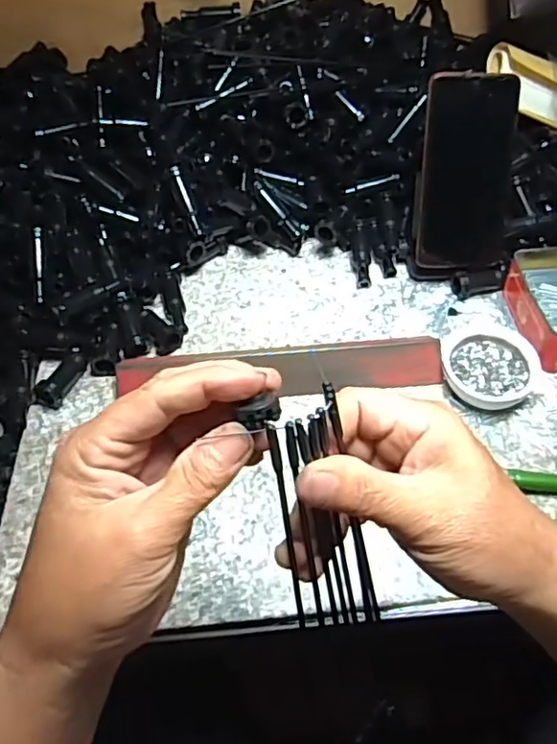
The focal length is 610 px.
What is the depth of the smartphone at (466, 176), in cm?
53.4
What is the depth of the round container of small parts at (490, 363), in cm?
49.7
